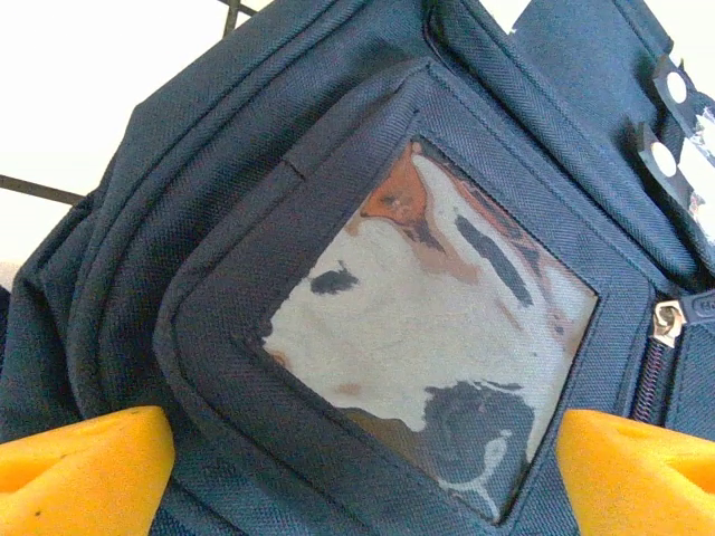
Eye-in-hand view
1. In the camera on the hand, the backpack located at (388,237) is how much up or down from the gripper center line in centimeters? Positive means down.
-2.5
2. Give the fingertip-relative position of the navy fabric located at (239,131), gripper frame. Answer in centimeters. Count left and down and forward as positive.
(3.2, -5.4, 5.0)
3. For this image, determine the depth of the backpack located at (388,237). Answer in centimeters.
12.5
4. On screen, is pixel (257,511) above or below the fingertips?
below
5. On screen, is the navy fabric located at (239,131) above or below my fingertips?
above
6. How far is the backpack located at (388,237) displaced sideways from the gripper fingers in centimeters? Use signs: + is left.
-0.8
